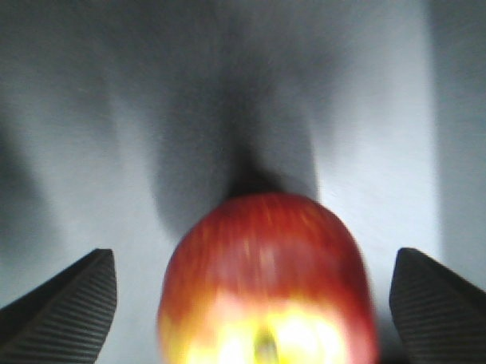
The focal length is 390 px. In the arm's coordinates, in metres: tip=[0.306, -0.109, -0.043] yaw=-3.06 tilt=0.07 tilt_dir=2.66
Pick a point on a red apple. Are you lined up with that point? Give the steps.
Red apple: at (266, 302)
Spot straight below the gripper: (261, 278)
Gap right in the picture ≈ -0.001 m
Gap up in the picture ≈ 0.006 m, after correcting for the viewing angle (in raw pixels, the point is below the landing spot)
Picture right, in the arm's axes = (cos(yaw), sin(yaw)) = (cos(-3.06), sin(-3.06)) = (-0.997, -0.082)
Picture up, in the arm's axes = (-sin(yaw), cos(yaw)) = (0.082, -0.997)
Move = gap right × picture right + gap up × picture up = -0.001 × (-0.997, -0.082) + 0.006 × (0.082, -0.997) = (0.001, -0.006) m
Target = tip + move = (0.306, -0.109) + (0.001, -0.006) = (0.307, -0.115) m
Length of the move = √(0.001² + (-0.006)²) = 0.006 m
Lined up (within 0.02 m)? 0.006 < 0.02, so yes
